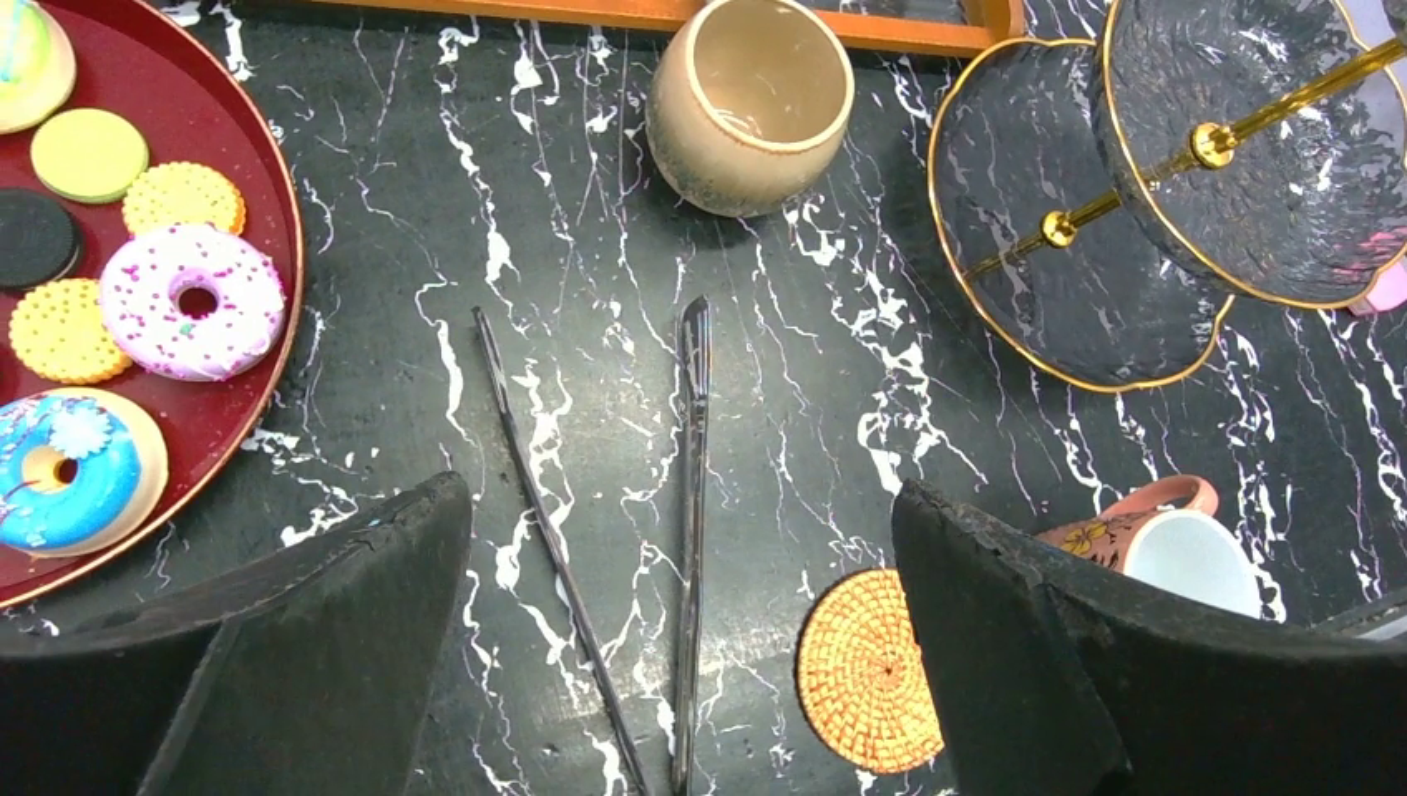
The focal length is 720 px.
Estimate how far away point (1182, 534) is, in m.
0.344
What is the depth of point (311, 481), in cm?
33.9
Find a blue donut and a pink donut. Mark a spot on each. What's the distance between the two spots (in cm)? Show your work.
Blue donut: at (60, 427), depth ≈ 28.1 cm
Pink donut: at (183, 257), depth ≈ 30.0 cm
Gap in the image plane ≈ 8.0 cm
Depth gap = 30.0 − 28.1 = 1.9 cm
Distance = √(gap in the image plane² + depth gap²) = √(8.0² + 1.9²) = 8.2 cm
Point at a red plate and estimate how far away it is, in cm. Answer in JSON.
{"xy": [153, 78], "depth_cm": 34.1}
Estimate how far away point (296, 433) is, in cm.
34.0
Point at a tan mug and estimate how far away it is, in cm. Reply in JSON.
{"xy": [749, 103], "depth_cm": 39.6}
